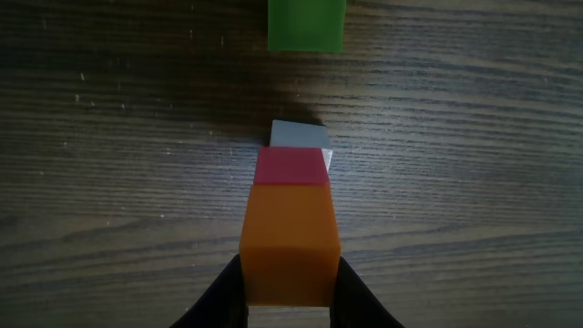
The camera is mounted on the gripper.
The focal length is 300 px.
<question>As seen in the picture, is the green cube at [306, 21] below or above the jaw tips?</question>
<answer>above</answer>
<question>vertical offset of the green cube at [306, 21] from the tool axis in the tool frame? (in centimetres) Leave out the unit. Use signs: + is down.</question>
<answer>-7.4</answer>
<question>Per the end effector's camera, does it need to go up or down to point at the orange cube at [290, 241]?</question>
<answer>up</answer>
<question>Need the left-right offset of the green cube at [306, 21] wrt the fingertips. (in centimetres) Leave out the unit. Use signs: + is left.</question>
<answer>-0.4</answer>
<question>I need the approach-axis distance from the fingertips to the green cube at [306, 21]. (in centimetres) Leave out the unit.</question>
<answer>3.7</answer>
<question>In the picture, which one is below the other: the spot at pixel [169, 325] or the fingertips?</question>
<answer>the spot at pixel [169, 325]</answer>
